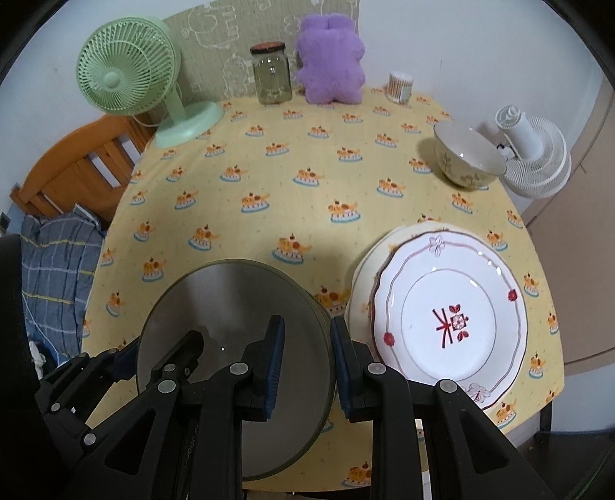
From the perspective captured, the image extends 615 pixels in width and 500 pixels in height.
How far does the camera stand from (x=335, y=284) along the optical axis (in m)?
0.242

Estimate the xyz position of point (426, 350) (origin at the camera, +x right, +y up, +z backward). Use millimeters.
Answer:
(108, -78, -183)

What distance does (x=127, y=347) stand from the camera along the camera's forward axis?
0.369 ft

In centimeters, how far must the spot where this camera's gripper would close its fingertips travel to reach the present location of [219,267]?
6.2

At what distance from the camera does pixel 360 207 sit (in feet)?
0.930

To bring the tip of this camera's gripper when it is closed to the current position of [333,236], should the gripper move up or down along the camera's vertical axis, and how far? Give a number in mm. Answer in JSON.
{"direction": "up", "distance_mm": 68}

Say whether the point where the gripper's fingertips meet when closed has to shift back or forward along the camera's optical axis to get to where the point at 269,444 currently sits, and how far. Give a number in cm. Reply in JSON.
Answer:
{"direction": "back", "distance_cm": 2.8}

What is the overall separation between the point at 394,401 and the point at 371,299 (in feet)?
0.438

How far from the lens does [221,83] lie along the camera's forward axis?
0.419 metres

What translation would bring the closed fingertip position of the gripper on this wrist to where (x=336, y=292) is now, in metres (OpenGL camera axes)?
(0.029, 0.008, -0.109)

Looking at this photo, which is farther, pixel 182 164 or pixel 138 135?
pixel 138 135

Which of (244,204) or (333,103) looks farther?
(333,103)

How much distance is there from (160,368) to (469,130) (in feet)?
1.518

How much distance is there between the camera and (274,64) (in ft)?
1.085

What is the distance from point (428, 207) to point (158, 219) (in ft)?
1.253

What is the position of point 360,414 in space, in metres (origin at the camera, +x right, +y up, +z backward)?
(0.018, -0.051, -0.067)

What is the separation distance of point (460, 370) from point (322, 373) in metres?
0.160

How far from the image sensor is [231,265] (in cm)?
13.1

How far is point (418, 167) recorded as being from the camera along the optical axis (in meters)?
0.314

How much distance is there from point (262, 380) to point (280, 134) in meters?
0.393

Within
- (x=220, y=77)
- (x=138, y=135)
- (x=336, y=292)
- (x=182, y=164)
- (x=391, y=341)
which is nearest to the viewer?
(x=391, y=341)

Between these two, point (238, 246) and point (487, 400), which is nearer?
point (487, 400)

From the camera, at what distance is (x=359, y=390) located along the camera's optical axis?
0.236 ft

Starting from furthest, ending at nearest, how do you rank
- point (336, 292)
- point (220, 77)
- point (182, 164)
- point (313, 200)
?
point (220, 77) > point (182, 164) > point (313, 200) > point (336, 292)

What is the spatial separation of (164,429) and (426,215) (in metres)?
0.321

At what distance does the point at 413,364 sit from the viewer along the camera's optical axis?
0.177 metres

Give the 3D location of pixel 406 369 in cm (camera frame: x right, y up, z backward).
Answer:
(8.0, -8.4, -16.4)
